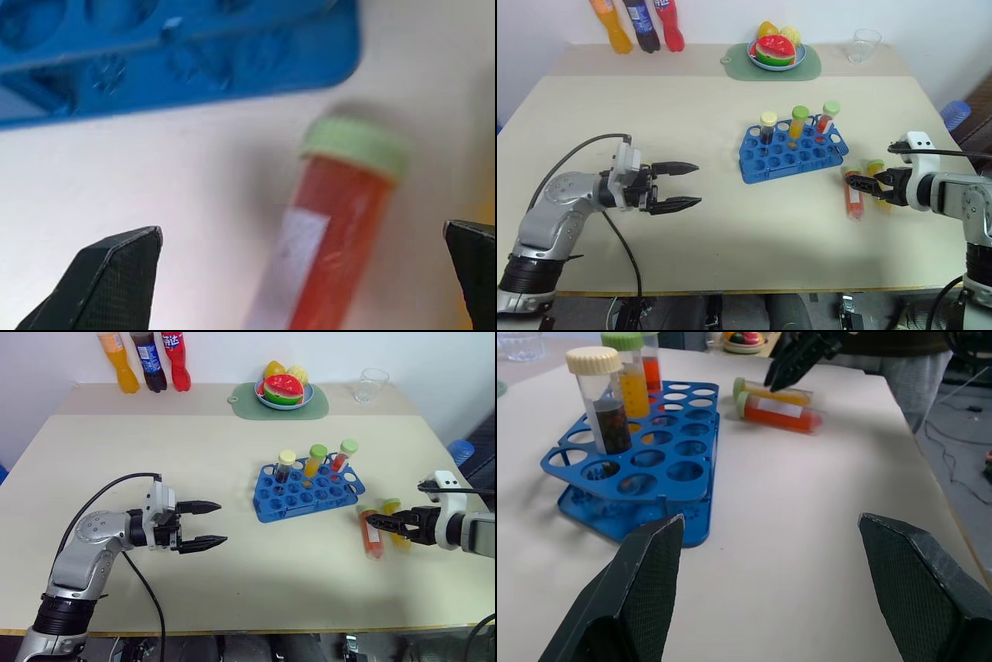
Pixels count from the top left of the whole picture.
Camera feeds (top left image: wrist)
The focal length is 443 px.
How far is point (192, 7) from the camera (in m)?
0.121
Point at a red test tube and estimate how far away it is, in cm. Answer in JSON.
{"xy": [308, 290], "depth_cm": 12.3}
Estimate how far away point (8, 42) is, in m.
0.135
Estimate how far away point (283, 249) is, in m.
0.130
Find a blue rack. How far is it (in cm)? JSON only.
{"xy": [252, 49], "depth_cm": 15.5}
